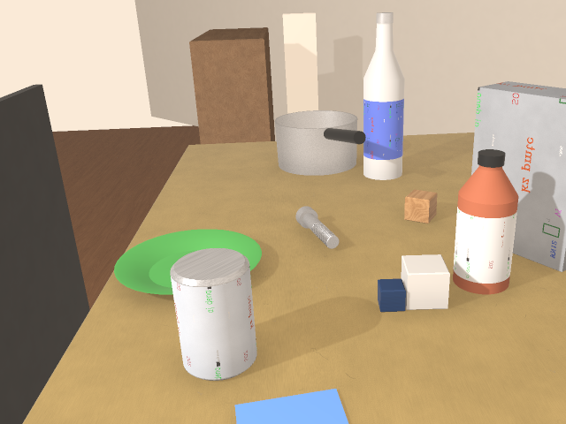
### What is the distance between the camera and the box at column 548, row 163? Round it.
68 cm

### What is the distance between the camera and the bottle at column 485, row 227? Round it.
63 cm

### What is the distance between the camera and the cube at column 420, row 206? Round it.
86 cm

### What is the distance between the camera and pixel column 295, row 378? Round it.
54 cm

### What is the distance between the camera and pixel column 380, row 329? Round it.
61 cm

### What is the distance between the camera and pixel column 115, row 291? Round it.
72 cm

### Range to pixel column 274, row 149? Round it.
131 cm

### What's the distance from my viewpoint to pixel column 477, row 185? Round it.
63 cm

